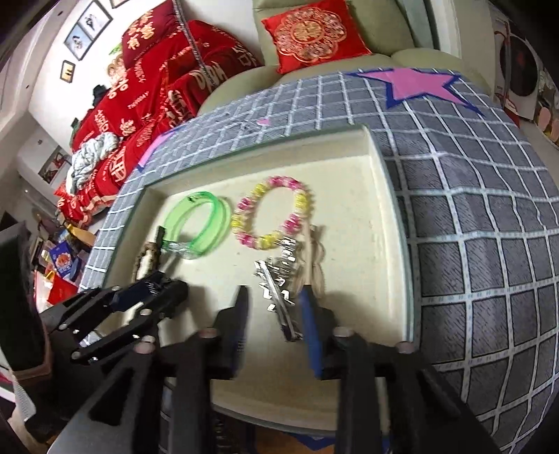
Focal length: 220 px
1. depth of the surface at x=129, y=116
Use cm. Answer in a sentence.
The surface at x=129, y=116 has a depth from the camera of 133.5 centimetres.
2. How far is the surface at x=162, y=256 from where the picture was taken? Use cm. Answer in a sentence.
In this image, the depth of the surface at x=162, y=256 is roughly 21.2 centimetres.
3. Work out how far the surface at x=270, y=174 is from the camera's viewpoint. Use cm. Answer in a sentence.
Looking through the camera, the surface at x=270, y=174 is about 20.8 centimetres away.
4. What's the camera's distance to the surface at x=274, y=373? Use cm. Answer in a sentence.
Seen from the camera, the surface at x=274, y=373 lies at a depth of 11.8 centimetres.
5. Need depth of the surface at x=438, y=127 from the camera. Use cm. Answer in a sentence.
The z-distance from the camera to the surface at x=438, y=127 is 16.0 centimetres.
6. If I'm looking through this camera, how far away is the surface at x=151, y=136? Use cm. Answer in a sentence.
From where the picture was taken, the surface at x=151, y=136 is about 95.0 centimetres away.
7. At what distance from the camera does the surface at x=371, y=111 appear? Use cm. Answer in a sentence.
The distance from the camera to the surface at x=371, y=111 is 20.8 centimetres.
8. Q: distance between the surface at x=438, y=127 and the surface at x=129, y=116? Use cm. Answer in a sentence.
The Euclidean distance from the surface at x=438, y=127 to the surface at x=129, y=116 measures 209.0 centimetres.
